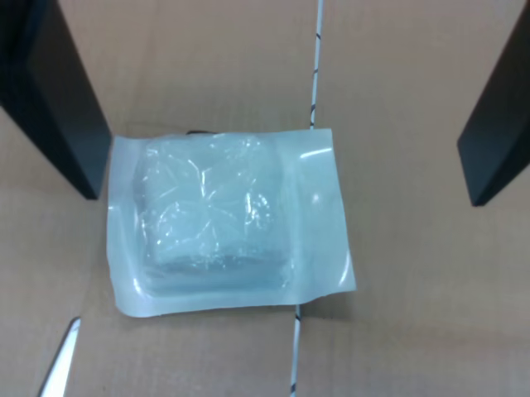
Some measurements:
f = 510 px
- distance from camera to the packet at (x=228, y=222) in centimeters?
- about 17.1 centimetres
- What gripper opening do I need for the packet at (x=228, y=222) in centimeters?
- about 8.6 centimetres
